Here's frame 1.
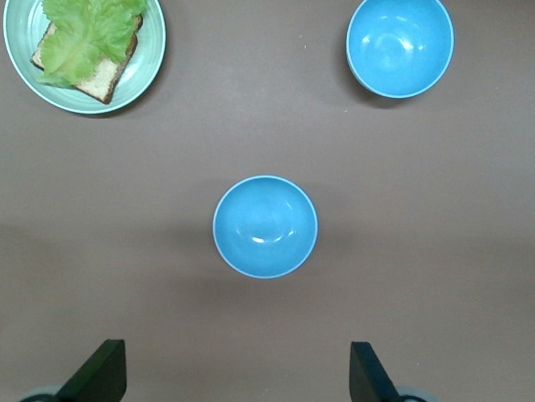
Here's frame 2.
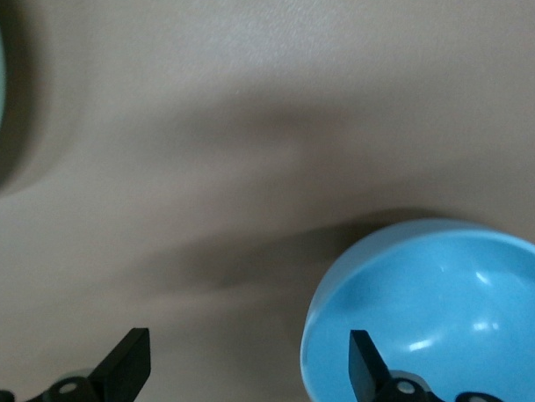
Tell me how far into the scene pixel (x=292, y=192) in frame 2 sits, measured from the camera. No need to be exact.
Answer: about 19 centimeters
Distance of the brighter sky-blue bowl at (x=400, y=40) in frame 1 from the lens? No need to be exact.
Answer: about 51 centimeters
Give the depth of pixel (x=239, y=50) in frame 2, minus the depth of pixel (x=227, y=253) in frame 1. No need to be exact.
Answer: -34 centimeters
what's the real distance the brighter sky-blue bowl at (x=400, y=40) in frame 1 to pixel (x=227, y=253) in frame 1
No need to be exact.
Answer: about 36 centimeters
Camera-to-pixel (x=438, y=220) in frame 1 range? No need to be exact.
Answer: about 55 centimeters
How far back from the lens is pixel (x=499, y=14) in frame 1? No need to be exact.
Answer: about 51 centimeters
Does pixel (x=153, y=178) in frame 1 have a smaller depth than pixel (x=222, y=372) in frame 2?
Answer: no
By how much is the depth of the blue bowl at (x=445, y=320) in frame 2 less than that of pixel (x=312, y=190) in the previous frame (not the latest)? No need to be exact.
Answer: 33 centimeters
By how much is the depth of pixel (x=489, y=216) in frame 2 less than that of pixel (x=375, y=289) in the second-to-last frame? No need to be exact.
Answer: 37 centimeters
